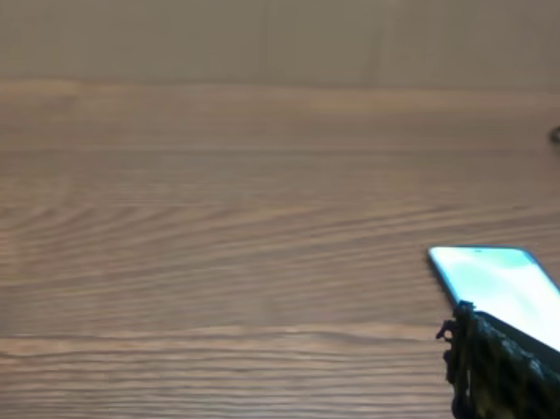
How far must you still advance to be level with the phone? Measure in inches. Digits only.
8
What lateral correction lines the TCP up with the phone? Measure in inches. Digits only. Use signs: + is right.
8
